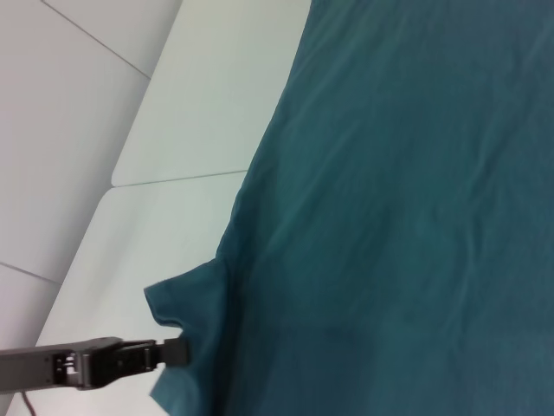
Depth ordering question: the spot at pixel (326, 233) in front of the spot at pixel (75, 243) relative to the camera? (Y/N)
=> Y
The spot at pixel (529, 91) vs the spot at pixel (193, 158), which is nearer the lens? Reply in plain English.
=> Of the spot at pixel (529, 91) and the spot at pixel (193, 158), nearest the camera position is the spot at pixel (529, 91).
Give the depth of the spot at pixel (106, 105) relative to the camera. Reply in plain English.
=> From where the picture was taken, the spot at pixel (106, 105) is about 88.6 cm away.
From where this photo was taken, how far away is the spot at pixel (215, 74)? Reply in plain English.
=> The range from the camera to the spot at pixel (215, 74) is 76.3 cm.
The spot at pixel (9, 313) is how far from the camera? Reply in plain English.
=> In camera coordinates, the spot at pixel (9, 313) has a depth of 78.9 cm.
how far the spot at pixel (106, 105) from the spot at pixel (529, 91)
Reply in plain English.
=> A straight line from the spot at pixel (106, 105) to the spot at pixel (529, 91) would be 69.1 cm long.
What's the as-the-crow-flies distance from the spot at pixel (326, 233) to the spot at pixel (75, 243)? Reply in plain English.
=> As the crow flies, the spot at pixel (326, 233) to the spot at pixel (75, 243) is 53.7 cm.
